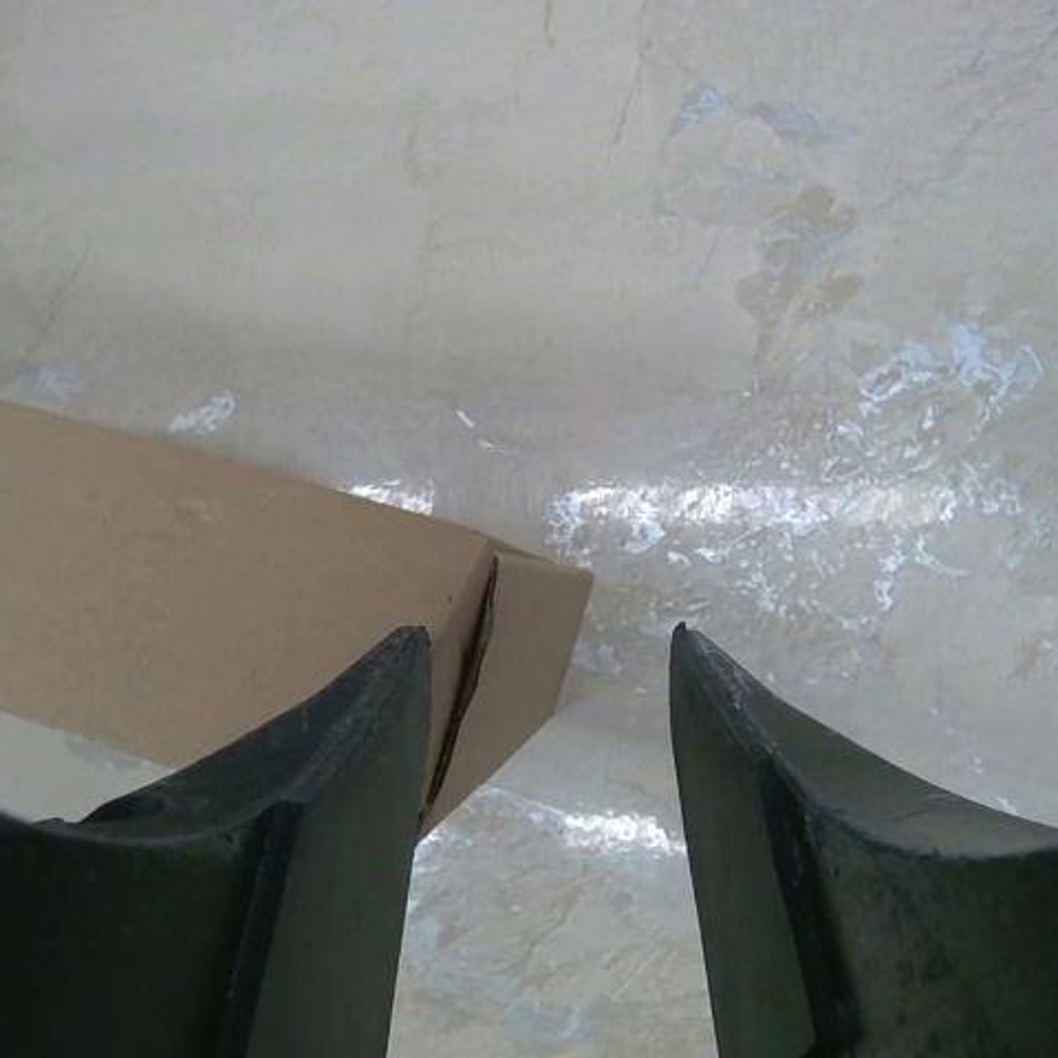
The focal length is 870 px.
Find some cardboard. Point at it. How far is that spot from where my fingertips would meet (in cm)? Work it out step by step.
Where the fingertips would meet: pixel (549, 647), depth: about 14.9 cm
Cardboard: pixel (131, 594), depth: about 17.2 cm
Forward = object depth - fingertip depth = 17.2 - 14.9 = 2.3 cm
Right of the fingertips: about -8.4 cm
Down from the fingertips: about -0.8 cm
Straight-line distance = sqrt(forward^2 + right^2 + down^2) = sqrt(2.3^2 + (-8.4)^2 + (-0.8)^2) = 8.7 cm
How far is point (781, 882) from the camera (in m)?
0.07
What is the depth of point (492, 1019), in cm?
34.5
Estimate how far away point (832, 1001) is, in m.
0.07
